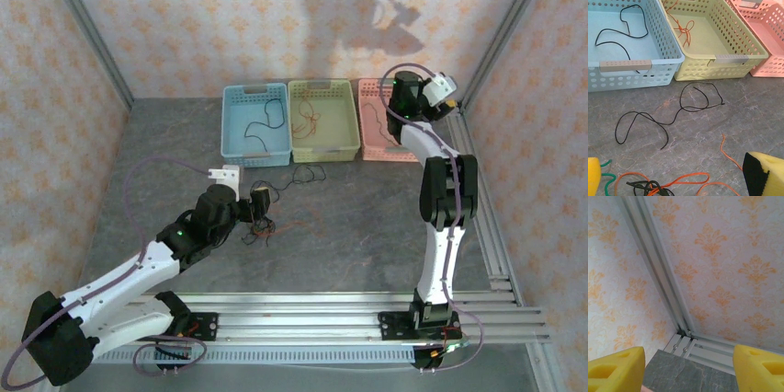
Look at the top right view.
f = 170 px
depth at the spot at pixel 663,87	0.362 m
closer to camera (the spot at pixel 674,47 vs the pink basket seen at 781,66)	the spot at pixel 674,47
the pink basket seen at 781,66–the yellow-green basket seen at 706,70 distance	0.212 m
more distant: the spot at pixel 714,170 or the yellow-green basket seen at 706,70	the yellow-green basket seen at 706,70
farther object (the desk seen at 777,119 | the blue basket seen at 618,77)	the desk
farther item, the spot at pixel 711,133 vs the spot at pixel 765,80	the spot at pixel 765,80
